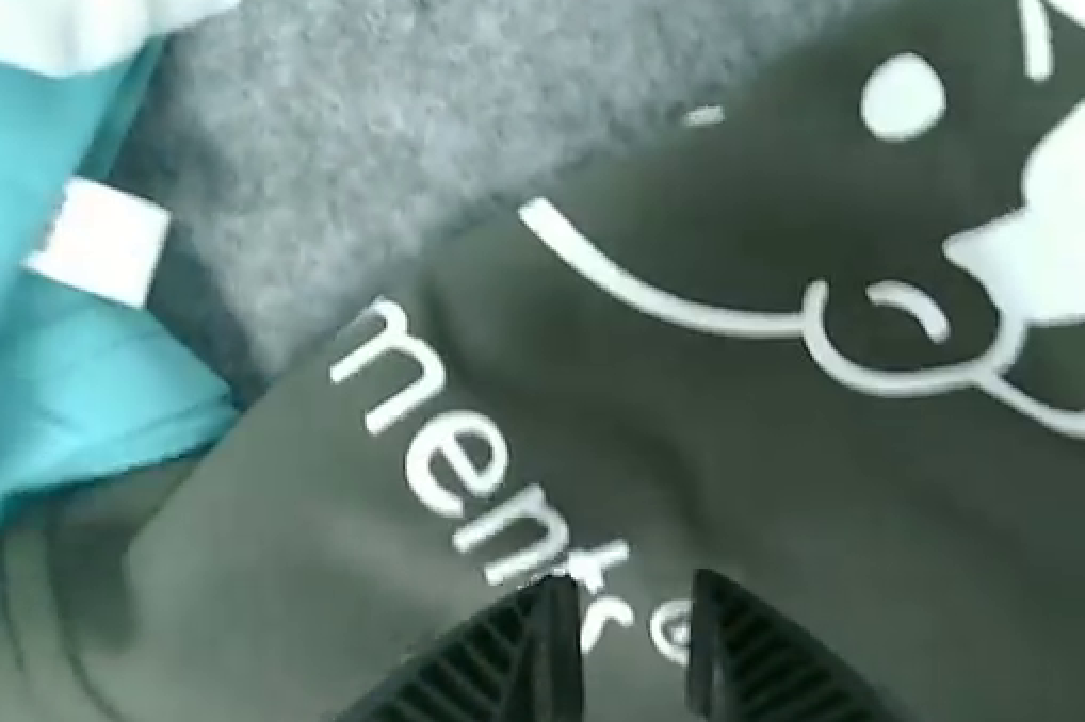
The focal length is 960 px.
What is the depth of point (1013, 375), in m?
0.133
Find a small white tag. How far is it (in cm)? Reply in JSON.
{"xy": [107, 235], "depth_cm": 12.8}
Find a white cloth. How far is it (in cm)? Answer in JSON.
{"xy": [58, 7], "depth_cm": 10.7}
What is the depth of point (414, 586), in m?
0.141
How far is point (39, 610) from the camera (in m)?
0.140
